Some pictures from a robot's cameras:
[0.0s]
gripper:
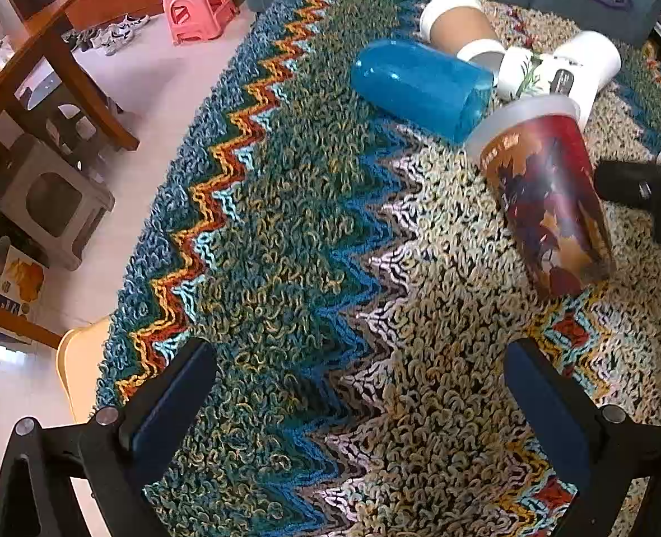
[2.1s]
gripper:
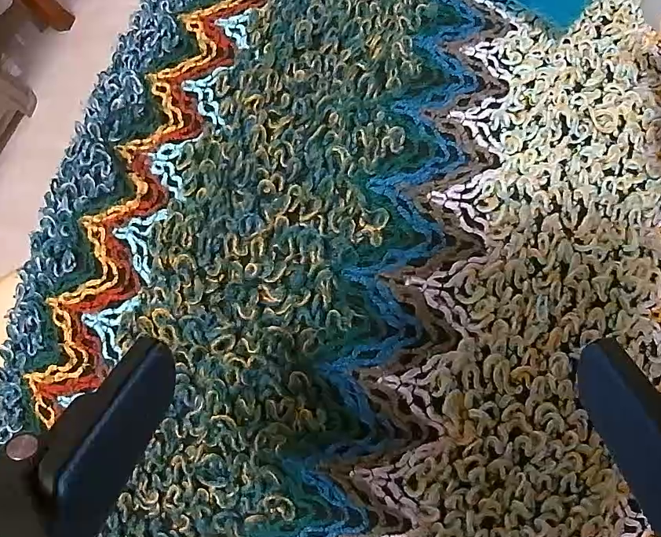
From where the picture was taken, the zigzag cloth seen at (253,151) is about 20.9cm away.
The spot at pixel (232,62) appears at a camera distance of 22.4cm.
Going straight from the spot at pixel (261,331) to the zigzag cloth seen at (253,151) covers 8.0cm.
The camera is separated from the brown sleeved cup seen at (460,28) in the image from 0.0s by 23.4cm.
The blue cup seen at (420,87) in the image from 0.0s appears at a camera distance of 21.4cm.
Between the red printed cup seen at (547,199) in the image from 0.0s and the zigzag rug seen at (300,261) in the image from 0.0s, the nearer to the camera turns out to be the red printed cup.
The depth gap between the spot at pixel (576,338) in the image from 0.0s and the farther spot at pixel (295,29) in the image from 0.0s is 15.3cm.
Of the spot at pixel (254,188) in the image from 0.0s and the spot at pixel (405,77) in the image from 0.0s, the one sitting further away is the spot at pixel (254,188) in the image from 0.0s.
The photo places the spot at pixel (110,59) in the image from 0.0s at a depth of 158.6cm.
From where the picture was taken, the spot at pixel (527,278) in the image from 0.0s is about 20.6cm away.
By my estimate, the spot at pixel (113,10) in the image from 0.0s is 162.8cm from the camera.
